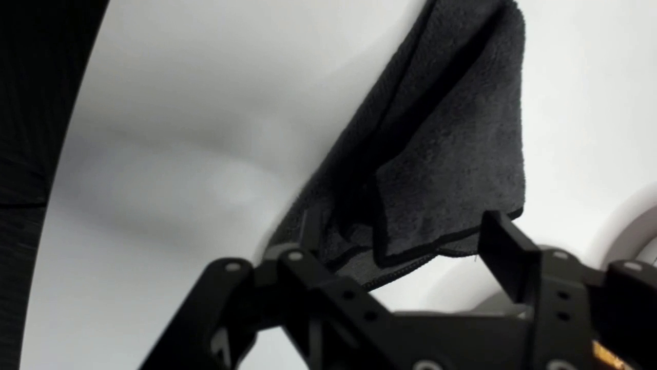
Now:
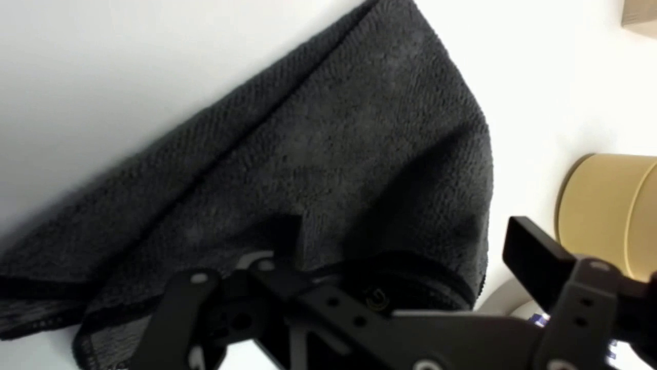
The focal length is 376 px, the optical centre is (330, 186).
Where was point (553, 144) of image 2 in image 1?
out of view
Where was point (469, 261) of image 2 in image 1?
moved
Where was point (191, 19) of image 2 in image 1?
[391, 31]
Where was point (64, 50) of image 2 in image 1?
[324, 67]
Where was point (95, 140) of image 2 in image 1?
[341, 120]
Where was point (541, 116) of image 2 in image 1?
out of view
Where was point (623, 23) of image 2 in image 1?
out of view
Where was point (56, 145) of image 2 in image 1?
[323, 125]
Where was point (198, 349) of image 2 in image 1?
on the gripper
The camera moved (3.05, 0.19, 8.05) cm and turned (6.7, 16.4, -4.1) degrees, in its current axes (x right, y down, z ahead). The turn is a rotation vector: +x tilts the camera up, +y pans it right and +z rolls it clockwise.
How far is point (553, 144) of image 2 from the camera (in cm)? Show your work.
Same point in image 1: out of view, so can't triangulate
Depth ~ 28.6 cm
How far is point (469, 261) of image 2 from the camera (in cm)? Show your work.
Same point in image 1: it moved, so can't triangulate
Depth ~ 17.2 cm
